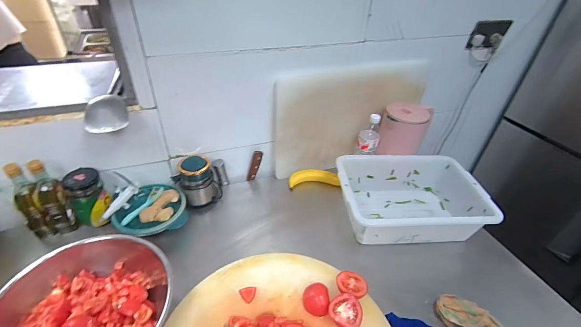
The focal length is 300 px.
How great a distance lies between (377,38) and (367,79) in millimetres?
125

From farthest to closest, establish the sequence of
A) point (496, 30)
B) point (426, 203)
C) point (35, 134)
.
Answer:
point (496, 30)
point (426, 203)
point (35, 134)

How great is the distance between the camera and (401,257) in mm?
810

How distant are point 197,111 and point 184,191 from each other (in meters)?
0.237

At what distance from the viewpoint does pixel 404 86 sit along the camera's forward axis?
1005 millimetres

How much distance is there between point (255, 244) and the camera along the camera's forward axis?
80.8cm

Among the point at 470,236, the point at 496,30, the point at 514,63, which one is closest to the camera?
the point at 470,236

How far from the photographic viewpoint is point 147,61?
0.699 metres

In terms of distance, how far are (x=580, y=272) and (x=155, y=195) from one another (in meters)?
1.574

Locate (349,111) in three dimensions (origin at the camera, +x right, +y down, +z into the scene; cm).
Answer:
(19.8, -17.5, 98.9)

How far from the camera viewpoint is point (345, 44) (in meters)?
0.869

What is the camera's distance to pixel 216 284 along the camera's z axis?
2.095 feet

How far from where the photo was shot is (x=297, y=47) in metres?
0.812

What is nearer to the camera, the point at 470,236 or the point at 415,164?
the point at 470,236

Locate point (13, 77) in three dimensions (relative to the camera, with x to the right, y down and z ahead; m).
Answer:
(-0.740, -0.230, 0.793)

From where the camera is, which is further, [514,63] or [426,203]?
[514,63]

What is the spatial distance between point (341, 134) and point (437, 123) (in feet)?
1.638

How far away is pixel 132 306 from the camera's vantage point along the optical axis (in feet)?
2.017

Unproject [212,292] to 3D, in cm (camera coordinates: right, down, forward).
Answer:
(-16.3, 27.1, 62.4)

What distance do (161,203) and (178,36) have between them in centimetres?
42.7

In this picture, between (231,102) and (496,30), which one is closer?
(231,102)

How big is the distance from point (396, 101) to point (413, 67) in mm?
120

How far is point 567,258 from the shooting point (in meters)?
1.135
